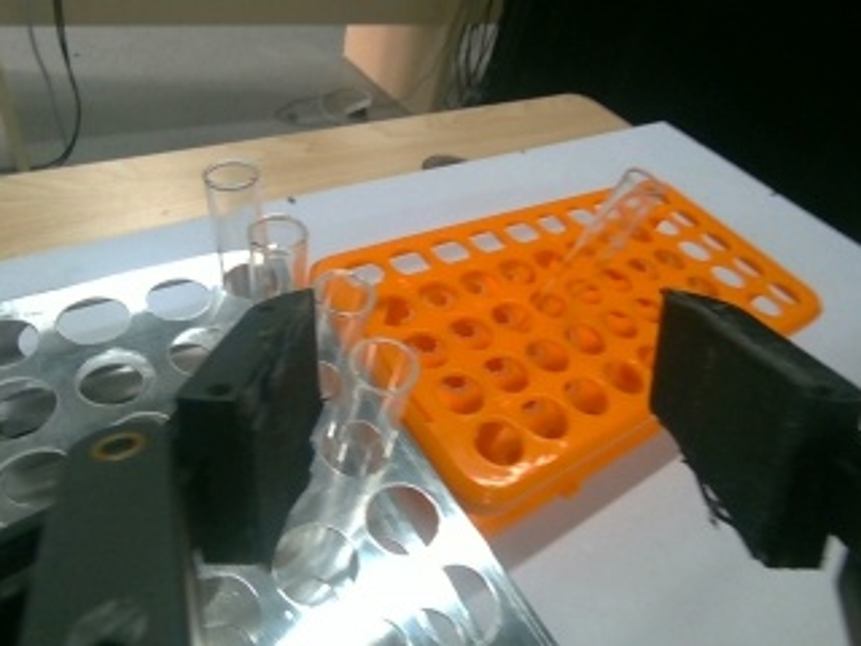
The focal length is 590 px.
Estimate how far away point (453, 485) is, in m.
0.187
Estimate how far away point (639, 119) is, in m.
1.290
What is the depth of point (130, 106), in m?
1.664
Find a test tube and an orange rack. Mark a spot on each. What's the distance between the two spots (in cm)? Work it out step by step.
Test tube: pixel (232, 178), depth ≈ 16.2 cm
Orange rack: pixel (528, 329), depth ≈ 24.1 cm
Offset across the image ≈ 10.5 cm
Depth offset = 24.1 − 16.2 = 7.9 cm
Total distance = √(offset across the image² + depth offset²) = √(10.5² + 7.9²) = 13.1 cm
